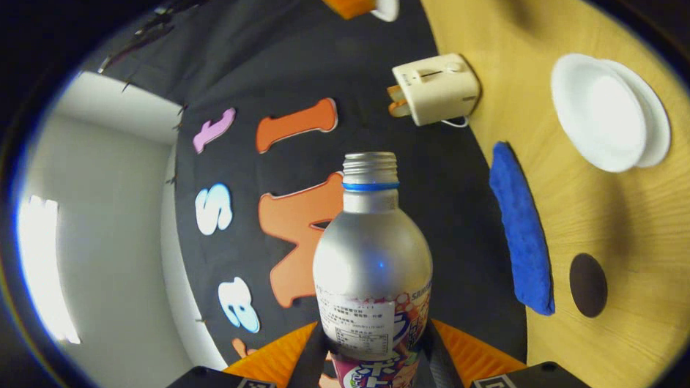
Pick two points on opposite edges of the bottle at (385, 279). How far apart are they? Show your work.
Physical span ~ 5.7 cm
Edge pixels: (314, 279), (431, 279)
Span in pixels = 431 - 314 = 117 px
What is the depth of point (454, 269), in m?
0.508
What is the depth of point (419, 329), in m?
0.115
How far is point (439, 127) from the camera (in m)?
0.552
